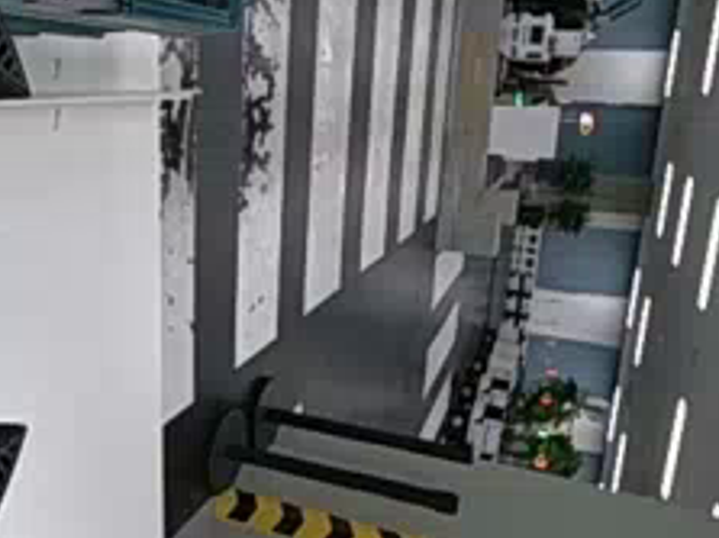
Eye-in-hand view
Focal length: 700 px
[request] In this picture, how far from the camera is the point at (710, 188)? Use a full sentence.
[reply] Along the camera's viewing axis, the point at (710, 188) is 873.8 cm out.
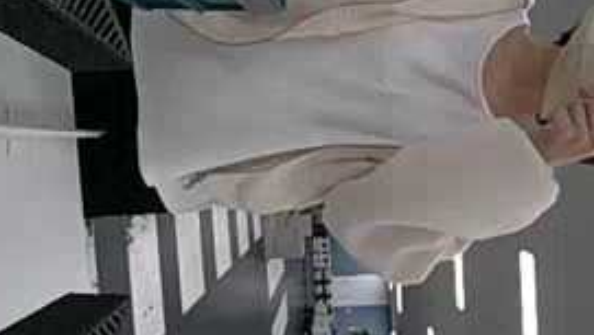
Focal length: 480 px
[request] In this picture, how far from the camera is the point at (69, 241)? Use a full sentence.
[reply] Along the camera's viewing axis, the point at (69, 241) is 61.7 cm out.
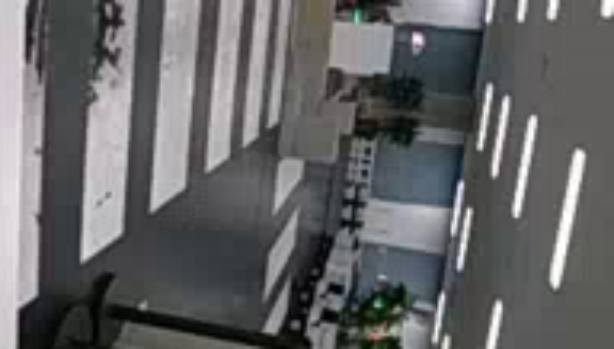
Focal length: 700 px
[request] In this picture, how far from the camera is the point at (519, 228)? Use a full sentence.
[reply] Along the camera's viewing axis, the point at (519, 228) is 848.1 cm out.
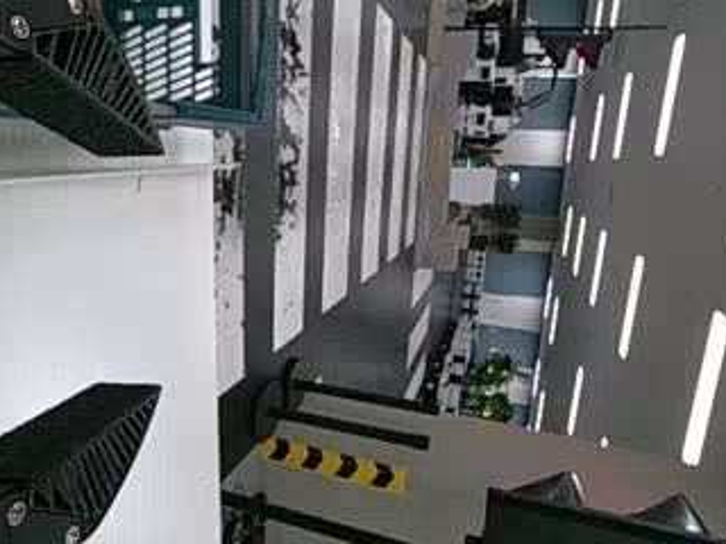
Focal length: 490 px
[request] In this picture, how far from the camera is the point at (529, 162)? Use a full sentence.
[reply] Along the camera's viewing axis, the point at (529, 162) is 1374.5 cm out.
